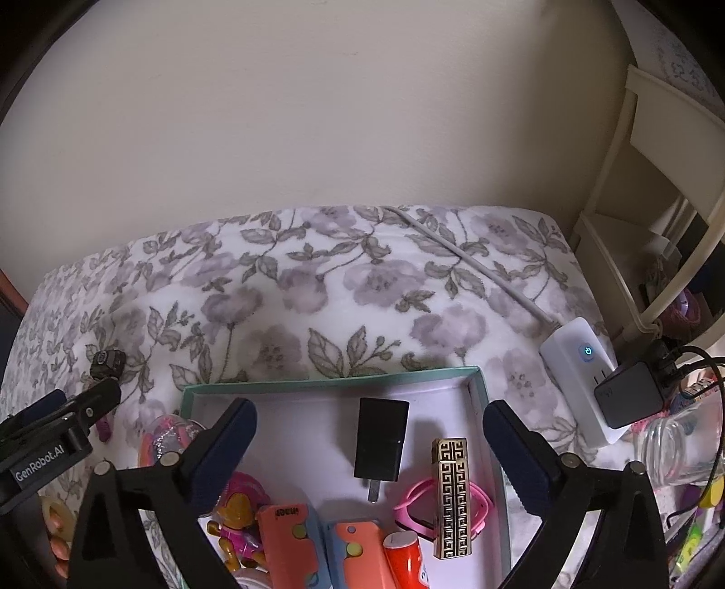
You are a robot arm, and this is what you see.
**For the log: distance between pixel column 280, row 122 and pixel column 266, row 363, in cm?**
27.6 centimetres.

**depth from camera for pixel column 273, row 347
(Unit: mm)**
238 millimetres.

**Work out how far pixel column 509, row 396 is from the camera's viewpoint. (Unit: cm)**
20.2 centimetres.

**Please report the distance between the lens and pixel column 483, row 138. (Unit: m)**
0.275 metres.

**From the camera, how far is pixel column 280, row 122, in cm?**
26.1 centimetres.

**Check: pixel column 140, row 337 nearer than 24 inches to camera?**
Yes.

